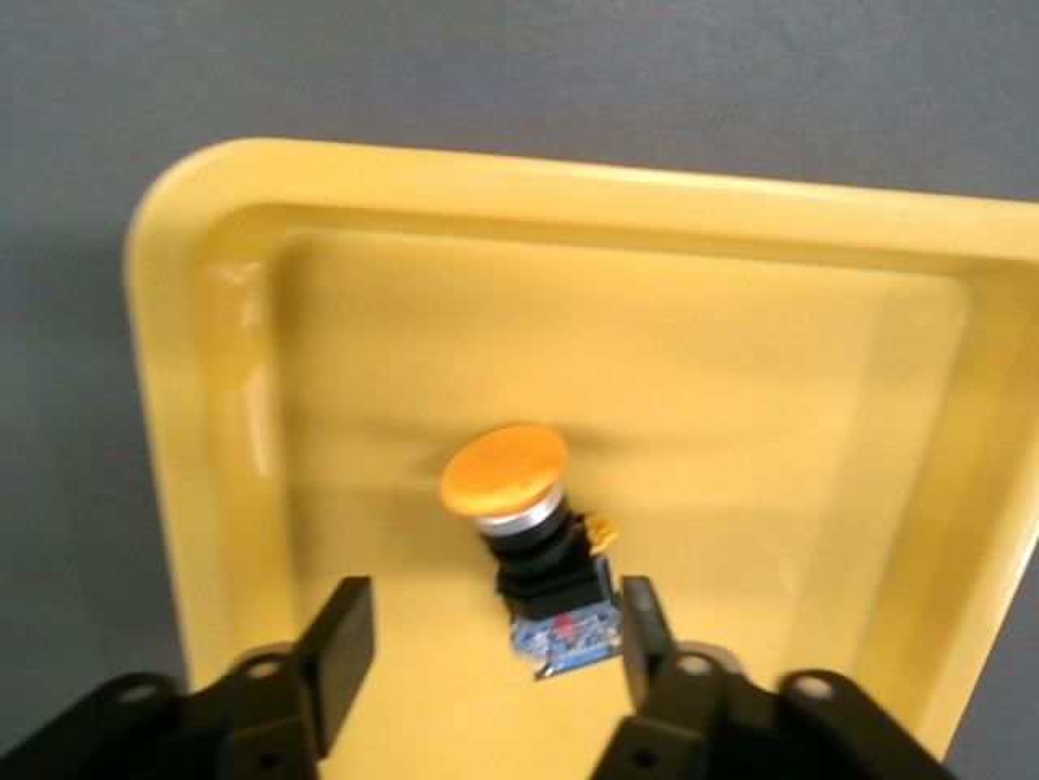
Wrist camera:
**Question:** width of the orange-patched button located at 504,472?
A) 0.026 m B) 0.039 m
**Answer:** B

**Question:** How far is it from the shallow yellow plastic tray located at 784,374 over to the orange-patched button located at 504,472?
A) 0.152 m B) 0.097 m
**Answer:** B

